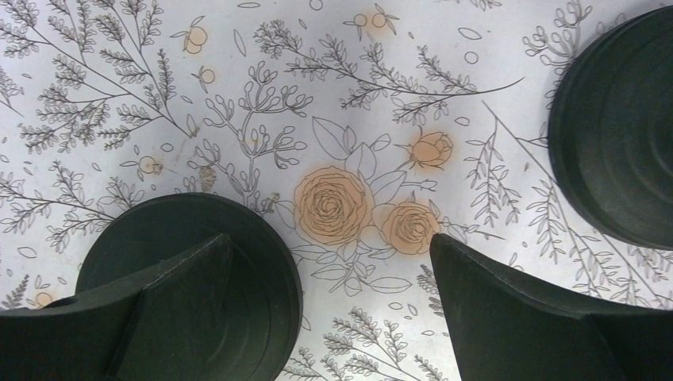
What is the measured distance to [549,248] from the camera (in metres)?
0.17

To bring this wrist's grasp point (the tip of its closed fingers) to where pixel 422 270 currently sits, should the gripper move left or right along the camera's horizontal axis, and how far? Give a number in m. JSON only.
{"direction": "right", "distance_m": 0.044}

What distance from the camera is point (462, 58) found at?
0.535 feet

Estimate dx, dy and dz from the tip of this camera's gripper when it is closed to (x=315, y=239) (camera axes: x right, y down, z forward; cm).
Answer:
(-0.9, 0.4, 2.3)

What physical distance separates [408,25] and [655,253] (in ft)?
0.53

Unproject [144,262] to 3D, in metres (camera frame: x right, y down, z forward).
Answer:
(-0.093, 0.033, 0.162)

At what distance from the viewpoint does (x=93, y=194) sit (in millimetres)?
177

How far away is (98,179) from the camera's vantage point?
0.18 m

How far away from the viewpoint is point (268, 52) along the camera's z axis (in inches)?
6.60

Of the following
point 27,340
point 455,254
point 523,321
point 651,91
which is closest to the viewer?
point 27,340

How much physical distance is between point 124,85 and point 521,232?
213 millimetres

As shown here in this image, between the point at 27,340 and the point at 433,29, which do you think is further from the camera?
the point at 433,29

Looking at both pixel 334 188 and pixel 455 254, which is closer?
pixel 455 254

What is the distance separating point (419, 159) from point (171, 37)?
138 mm

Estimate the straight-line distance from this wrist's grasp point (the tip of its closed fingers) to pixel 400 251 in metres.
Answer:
0.04

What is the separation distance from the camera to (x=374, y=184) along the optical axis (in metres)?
0.17

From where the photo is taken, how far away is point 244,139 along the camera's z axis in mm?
171

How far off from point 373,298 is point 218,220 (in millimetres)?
86

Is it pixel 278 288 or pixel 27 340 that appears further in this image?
pixel 278 288

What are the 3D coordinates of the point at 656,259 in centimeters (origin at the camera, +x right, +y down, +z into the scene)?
(15.5, 3.2, 16.4)

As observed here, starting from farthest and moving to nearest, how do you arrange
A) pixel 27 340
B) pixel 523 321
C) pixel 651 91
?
pixel 651 91 → pixel 523 321 → pixel 27 340

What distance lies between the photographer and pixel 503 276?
9.3cm

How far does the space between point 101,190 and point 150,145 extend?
0.04 meters

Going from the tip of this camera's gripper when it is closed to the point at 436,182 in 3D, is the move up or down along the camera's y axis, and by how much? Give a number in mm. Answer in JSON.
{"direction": "up", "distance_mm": 24}

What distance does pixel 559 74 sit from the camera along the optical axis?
0.16m

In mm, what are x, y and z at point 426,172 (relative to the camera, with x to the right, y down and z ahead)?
(43, -11, 167)

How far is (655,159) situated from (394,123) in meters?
0.11
